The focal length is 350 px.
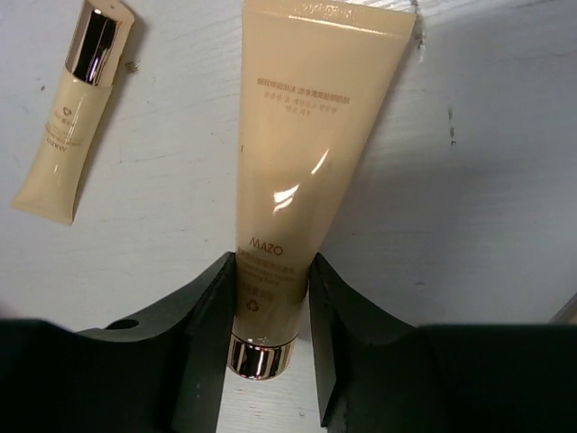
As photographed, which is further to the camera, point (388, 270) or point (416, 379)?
point (388, 270)

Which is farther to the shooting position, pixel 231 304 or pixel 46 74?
pixel 46 74

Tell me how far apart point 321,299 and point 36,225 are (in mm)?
195

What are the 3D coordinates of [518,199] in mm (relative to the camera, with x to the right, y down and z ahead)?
(76, -7, 116)

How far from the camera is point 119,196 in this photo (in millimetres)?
177

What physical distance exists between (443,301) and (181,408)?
108mm

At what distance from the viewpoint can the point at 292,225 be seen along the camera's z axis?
0.124 m

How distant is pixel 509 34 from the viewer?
0.099 m

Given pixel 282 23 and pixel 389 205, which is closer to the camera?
pixel 282 23

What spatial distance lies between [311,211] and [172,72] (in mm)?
79

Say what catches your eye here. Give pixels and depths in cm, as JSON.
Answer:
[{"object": "larger beige tube", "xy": [306, 135], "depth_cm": 11.6}]

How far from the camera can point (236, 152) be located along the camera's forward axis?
14.4 cm

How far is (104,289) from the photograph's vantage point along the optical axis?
0.700 feet

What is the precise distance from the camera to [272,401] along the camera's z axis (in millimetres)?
203

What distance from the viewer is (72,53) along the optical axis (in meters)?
0.132

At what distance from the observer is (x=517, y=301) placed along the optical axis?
0.129 meters

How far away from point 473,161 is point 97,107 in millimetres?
149

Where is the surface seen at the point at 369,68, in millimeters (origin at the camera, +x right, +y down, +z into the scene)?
(25, -47, 107)
